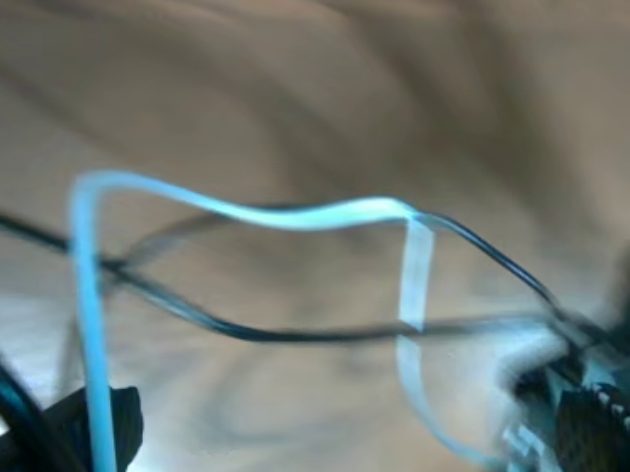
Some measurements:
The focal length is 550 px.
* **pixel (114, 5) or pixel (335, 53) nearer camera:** pixel (114, 5)
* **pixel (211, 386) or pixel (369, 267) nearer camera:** pixel (211, 386)
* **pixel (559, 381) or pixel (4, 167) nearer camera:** pixel (559, 381)
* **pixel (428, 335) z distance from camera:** 404 mm
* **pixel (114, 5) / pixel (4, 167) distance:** 99 mm
